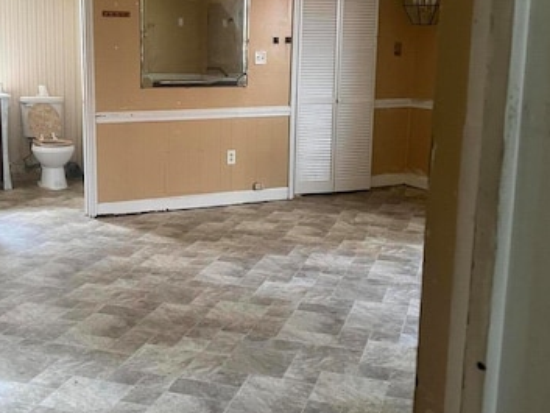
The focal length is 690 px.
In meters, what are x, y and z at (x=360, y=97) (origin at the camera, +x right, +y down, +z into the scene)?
(0.80, -1.04, 6.61)

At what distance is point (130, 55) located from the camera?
18.0ft

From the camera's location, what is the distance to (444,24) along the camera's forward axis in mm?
520

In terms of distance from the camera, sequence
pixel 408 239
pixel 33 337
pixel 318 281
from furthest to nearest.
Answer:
pixel 408 239 → pixel 318 281 → pixel 33 337

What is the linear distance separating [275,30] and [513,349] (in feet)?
19.2

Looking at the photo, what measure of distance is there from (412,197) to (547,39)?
249 inches

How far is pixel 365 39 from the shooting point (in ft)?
21.3

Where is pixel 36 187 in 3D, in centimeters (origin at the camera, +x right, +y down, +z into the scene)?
(-232, -18, 654)

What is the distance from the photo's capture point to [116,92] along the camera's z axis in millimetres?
5472

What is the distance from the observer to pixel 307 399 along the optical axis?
9.48 ft

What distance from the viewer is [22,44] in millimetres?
6701

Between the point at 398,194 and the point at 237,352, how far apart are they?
3.84 m

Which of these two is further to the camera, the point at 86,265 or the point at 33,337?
the point at 86,265

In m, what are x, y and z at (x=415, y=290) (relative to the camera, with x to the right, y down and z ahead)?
(0.81, 0.49, 4.17)

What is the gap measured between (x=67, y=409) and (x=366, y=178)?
4.62 meters

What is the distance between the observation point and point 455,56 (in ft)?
1.68

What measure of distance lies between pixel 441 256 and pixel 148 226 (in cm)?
494

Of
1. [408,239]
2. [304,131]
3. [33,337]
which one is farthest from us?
[304,131]

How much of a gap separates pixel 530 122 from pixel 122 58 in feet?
17.4

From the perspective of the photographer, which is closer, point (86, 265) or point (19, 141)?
point (86, 265)

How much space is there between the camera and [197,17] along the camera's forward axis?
5.76 m

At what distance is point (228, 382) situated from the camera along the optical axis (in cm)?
298

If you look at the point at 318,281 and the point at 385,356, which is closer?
the point at 385,356
